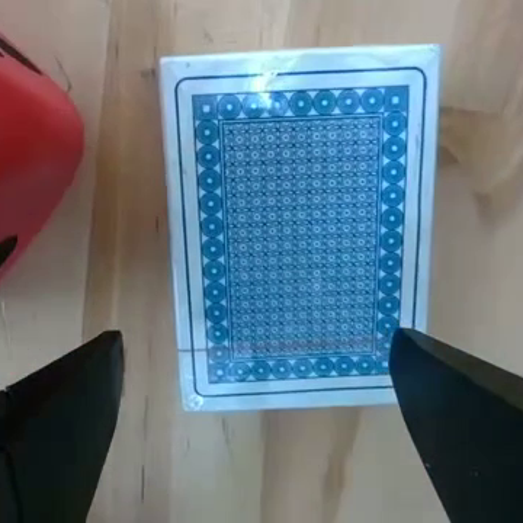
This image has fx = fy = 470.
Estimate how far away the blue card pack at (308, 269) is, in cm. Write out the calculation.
True size: about 9.2 cm
Opposite edges: (299, 50), (315, 407)
Size in pixels = sqrt((315 - 299)^2 + (407 - 50)^2) = 357 px
Distance from the camera = focal length * true size / size in pixels = 470 * 9.2 / 357 = 12.1 cm
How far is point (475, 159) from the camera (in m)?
0.13
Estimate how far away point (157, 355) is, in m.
0.14
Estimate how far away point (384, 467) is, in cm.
15.6
